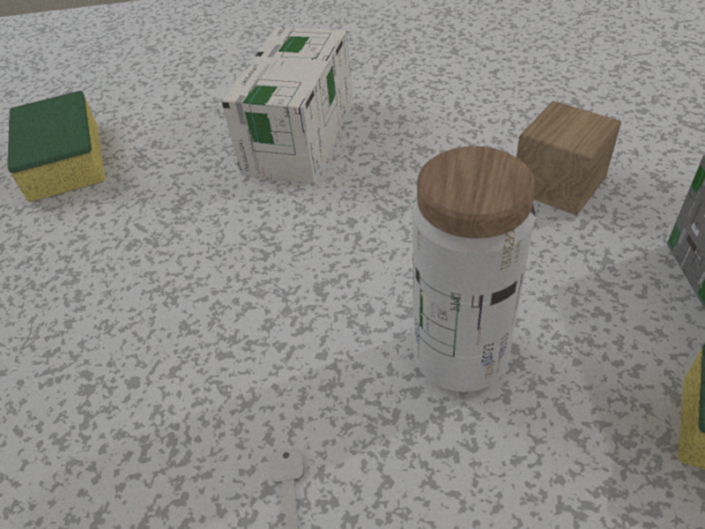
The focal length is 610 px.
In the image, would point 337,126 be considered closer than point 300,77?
No

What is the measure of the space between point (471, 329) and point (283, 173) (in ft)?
0.865

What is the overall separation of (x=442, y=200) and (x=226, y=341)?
20.4 cm

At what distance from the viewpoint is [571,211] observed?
47.4cm

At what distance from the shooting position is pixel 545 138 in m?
0.453

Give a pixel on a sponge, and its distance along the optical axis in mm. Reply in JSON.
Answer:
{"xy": [54, 146], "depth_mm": 529}

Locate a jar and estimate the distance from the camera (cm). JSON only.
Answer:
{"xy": [469, 263], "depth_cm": 28.8}

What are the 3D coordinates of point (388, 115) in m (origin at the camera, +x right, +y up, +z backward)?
(0.034, 0.144, -0.591)

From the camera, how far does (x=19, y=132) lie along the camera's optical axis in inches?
21.64

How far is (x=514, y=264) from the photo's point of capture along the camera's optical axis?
0.974 ft

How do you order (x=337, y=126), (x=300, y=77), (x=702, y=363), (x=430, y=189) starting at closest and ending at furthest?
(x=430, y=189) < (x=702, y=363) < (x=300, y=77) < (x=337, y=126)

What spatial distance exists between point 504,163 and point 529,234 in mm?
36

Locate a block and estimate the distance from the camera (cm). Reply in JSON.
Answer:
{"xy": [567, 154], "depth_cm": 44.4}

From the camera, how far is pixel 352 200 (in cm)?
50.9

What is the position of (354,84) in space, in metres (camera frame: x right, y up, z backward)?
(0.002, 0.188, -0.636)

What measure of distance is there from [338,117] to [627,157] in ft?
0.841

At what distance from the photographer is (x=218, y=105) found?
0.628 metres

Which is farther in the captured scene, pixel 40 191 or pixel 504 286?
pixel 40 191

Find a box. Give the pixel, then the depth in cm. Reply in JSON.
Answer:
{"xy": [290, 104], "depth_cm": 47.7}

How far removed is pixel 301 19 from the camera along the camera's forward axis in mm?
750

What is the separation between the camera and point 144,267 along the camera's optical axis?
473 millimetres
